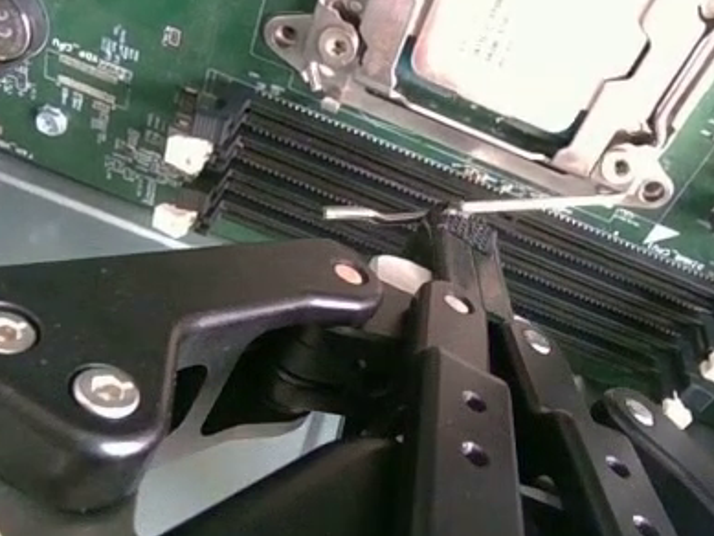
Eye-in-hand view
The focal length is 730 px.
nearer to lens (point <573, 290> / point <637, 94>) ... point <637, 94>
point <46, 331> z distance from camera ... 7.8 cm
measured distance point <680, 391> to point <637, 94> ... 8.3 cm
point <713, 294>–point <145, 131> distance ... 15.2 cm
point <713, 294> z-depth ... 18.2 cm
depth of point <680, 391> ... 18.9 cm
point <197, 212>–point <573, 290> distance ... 10.0 cm
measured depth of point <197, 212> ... 18.5 cm
